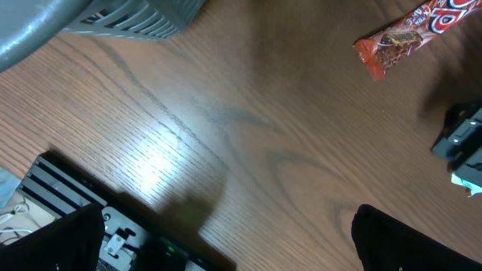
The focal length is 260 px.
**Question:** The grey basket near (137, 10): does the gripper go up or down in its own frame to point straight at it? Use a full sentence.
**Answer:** In the end effector's frame, pointing straight at the grey basket near (137, 10) requires the gripper to move up.

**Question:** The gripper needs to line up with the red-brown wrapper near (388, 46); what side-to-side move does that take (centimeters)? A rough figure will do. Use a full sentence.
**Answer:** The left-right offset of the red-brown wrapper near (388, 46) with respect to the end effector is 19 cm right.

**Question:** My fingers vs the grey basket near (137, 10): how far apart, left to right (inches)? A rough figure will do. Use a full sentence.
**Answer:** The left/right gap between the gripper fingers and the grey basket near (137, 10) measures 2 in left.

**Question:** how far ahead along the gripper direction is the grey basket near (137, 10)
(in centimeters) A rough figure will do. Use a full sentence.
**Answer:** The remaining forward travel before the fingers are even with the grey basket near (137, 10) is 8 cm.

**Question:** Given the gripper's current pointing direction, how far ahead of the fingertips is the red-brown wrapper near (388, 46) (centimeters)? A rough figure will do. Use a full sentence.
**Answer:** The along-axis distance from the fingertips to the red-brown wrapper near (388, 46) works out to 24 cm.

